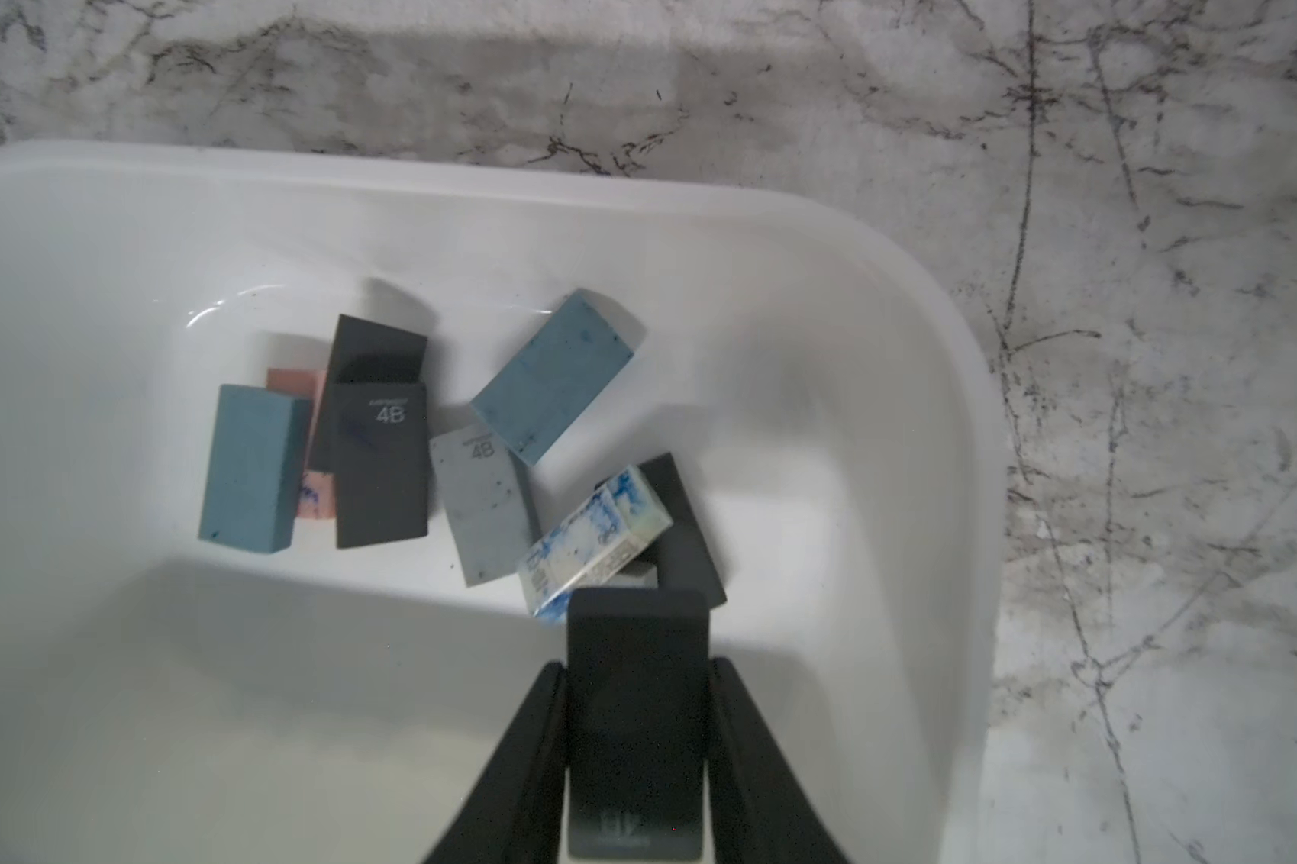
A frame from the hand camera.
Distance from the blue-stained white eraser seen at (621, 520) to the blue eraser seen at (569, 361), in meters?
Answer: About 0.045 meters
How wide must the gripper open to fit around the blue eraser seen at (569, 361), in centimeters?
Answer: About 2.4 centimeters
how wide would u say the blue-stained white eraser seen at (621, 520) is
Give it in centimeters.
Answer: About 2.0 centimeters
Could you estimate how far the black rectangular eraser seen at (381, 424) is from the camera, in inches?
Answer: About 6.0 inches
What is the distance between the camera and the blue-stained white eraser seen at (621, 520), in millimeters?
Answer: About 138 millimeters
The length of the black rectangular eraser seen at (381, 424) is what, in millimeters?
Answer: About 44 millimeters
